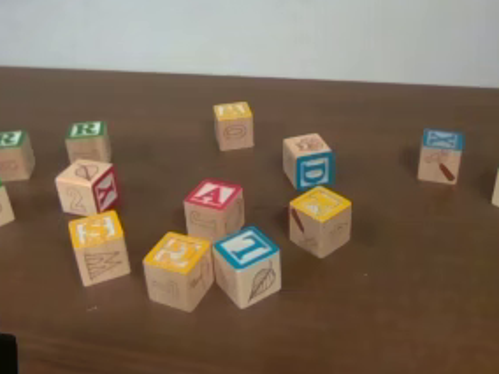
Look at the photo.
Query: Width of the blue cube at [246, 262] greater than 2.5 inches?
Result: no
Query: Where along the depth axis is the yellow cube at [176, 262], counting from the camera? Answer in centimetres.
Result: Looks like 33.1 centimetres.
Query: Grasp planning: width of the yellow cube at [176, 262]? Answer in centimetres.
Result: Approximately 4.3 centimetres.
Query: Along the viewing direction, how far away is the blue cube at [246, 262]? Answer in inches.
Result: That's 13.0 inches.
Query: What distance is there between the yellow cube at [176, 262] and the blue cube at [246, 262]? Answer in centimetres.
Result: They're about 4.1 centimetres apart.
